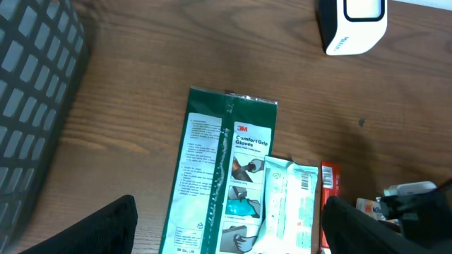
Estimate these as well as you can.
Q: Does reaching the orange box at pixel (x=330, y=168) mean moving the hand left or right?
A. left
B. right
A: B
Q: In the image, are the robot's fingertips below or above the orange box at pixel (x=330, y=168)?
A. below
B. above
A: A
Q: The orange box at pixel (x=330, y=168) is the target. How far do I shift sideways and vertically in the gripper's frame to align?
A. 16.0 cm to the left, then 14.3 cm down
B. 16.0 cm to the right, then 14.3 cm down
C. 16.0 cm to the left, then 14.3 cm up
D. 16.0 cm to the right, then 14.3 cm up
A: B
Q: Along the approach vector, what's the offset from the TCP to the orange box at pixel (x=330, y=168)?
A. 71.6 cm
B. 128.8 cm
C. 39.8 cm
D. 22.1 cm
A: D
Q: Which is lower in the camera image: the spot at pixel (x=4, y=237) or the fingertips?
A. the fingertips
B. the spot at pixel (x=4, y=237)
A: B
